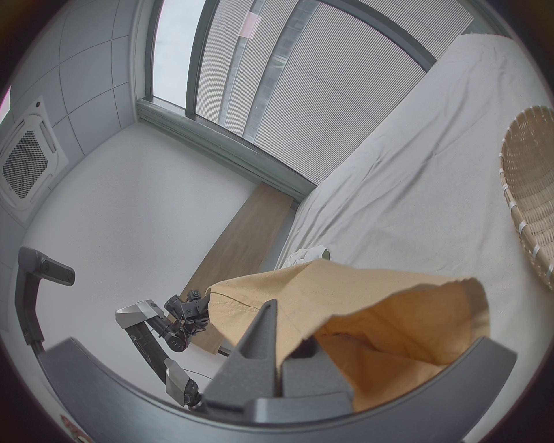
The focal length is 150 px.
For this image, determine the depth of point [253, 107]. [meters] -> 1.112m
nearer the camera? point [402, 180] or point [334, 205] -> Point [402, 180]
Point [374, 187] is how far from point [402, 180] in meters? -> 0.130m
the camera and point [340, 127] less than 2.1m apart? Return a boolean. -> True
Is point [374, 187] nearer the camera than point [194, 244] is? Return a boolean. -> True
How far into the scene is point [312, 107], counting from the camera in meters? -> 0.951m
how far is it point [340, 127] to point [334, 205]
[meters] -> 0.685m
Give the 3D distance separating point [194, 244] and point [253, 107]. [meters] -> 1.266m
